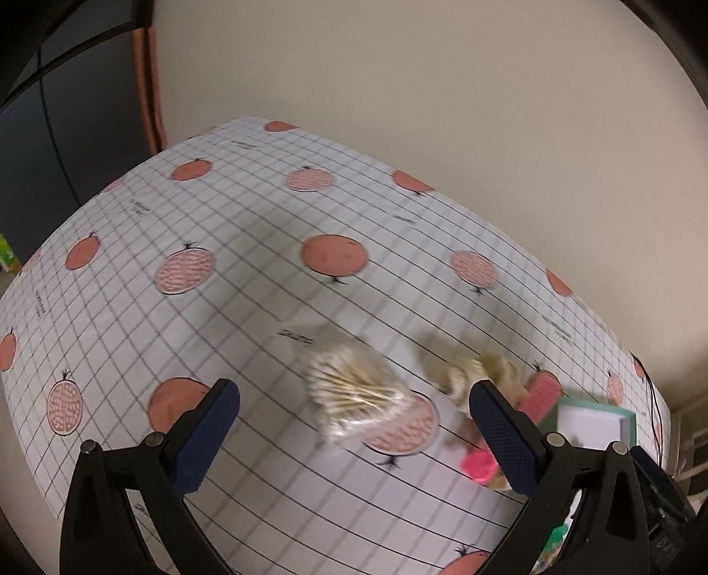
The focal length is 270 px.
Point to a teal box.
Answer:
(593,419)

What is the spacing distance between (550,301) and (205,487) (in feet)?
1.508

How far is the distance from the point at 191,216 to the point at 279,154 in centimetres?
18.6

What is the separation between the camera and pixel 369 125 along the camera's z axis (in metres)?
0.434

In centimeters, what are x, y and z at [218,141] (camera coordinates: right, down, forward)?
(-25.1, -30.5, 39.6)

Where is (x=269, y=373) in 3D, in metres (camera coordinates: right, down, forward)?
(-0.068, 0.057, 0.212)

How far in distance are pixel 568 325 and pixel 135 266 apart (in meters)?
0.573

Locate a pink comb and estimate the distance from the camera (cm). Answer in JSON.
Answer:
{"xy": [539, 393], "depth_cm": 17.6}

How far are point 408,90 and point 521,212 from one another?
282mm

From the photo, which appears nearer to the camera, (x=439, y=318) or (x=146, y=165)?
(x=439, y=318)

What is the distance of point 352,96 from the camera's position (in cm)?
41.0

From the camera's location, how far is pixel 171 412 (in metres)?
0.176

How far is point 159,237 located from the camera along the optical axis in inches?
10.34

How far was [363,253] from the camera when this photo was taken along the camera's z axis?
297mm

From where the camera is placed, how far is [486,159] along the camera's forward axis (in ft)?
1.175

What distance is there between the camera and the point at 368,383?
194 mm

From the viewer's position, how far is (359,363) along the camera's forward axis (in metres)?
0.198

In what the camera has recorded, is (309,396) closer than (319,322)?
Yes

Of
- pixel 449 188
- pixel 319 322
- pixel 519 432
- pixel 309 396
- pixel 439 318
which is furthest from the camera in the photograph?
pixel 449 188
